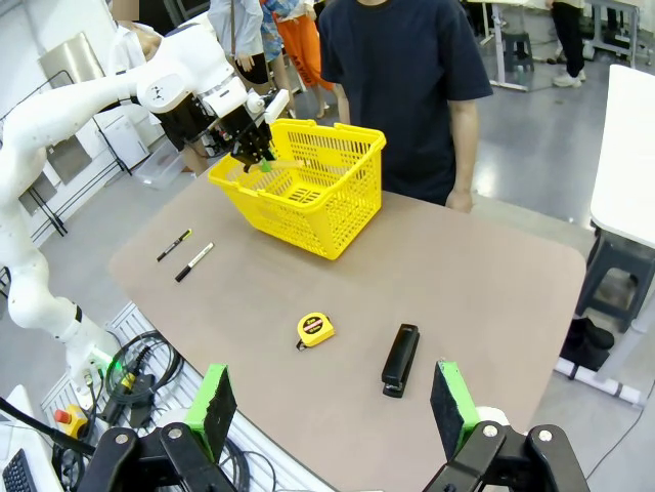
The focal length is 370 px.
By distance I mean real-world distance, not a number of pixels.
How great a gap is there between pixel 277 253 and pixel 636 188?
0.920 meters

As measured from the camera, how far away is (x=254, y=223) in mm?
893

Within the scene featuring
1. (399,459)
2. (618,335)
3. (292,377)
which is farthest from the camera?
(618,335)

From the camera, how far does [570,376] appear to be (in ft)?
4.007

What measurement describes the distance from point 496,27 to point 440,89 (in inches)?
103.03

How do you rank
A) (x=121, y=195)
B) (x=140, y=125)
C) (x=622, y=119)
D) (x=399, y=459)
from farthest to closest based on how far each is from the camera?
(x=140, y=125) → (x=121, y=195) → (x=622, y=119) → (x=399, y=459)

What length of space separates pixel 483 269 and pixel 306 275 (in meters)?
0.362

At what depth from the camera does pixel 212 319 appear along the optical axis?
2.549 feet

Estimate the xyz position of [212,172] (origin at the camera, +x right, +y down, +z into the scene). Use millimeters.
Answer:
(-265, -194, 816)

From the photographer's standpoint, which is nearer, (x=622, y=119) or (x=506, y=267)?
(x=506, y=267)

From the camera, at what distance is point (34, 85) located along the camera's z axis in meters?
2.651

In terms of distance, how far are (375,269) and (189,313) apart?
0.427 meters

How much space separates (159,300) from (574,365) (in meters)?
1.502

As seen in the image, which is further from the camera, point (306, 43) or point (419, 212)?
point (306, 43)

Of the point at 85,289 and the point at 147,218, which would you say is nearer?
the point at 85,289

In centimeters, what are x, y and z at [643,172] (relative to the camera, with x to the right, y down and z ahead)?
(84.2, -22.4, 71.5)

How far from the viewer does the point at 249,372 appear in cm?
66.2

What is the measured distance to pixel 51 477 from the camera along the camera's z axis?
2.163 ft

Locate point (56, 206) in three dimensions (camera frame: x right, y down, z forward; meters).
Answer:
(-2.954, -0.549, 3.287)

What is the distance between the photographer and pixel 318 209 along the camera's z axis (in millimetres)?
643

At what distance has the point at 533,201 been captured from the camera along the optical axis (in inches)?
77.01

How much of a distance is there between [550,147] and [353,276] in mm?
2287

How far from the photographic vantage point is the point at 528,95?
9.056 ft
